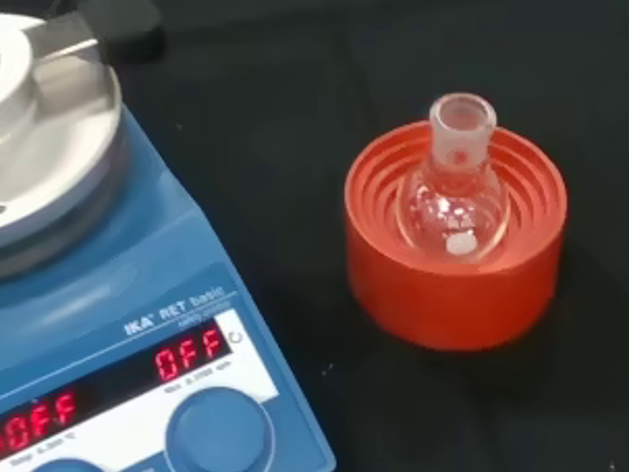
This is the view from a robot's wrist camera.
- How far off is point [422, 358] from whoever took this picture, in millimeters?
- 553 millimeters.
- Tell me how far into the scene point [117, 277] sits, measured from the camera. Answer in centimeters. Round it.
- 51 centimeters.
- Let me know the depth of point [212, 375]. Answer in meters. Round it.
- 0.49 meters.
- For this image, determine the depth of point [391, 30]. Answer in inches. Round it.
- 28 inches.
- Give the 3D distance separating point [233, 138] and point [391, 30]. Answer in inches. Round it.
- 5 inches.
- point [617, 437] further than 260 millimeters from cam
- Yes.
